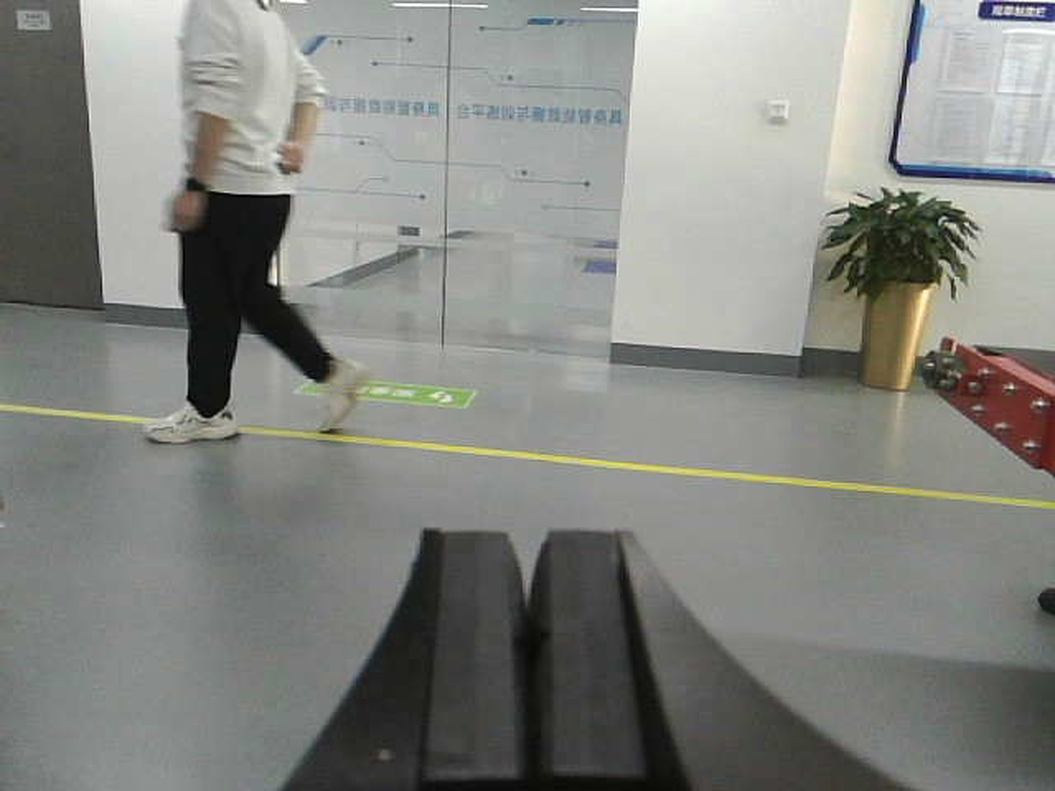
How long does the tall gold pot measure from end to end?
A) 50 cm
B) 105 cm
A) 50 cm

